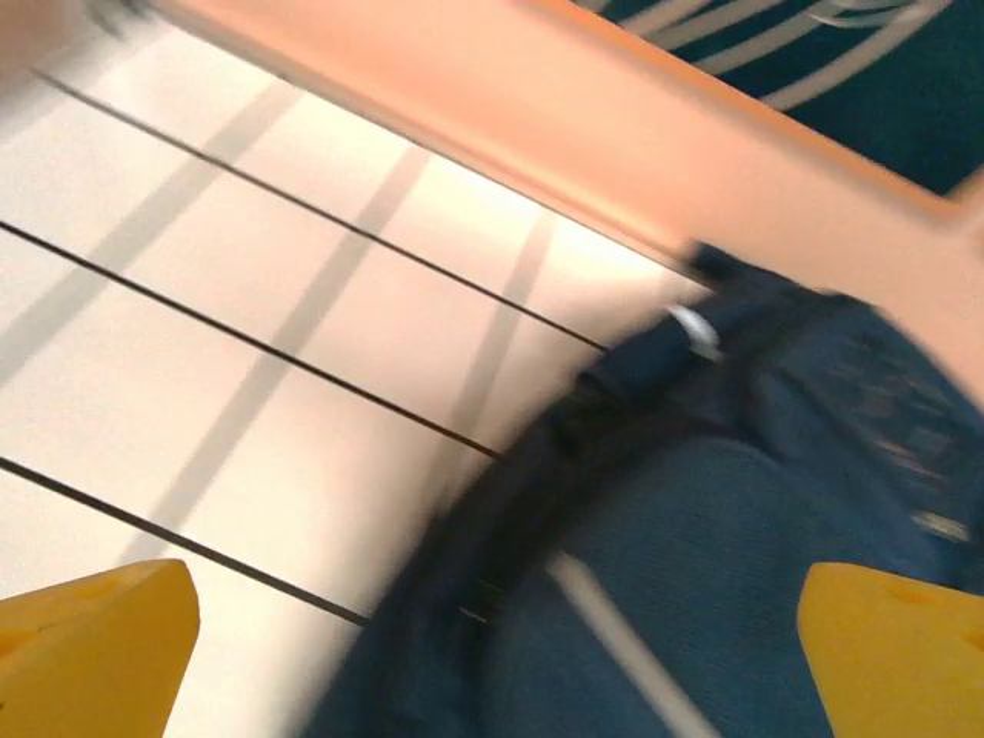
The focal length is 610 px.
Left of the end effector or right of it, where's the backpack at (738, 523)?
right

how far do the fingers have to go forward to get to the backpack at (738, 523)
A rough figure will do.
approx. 11 centimetres

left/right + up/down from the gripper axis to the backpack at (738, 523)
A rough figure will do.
9 centimetres right; 8 centimetres down

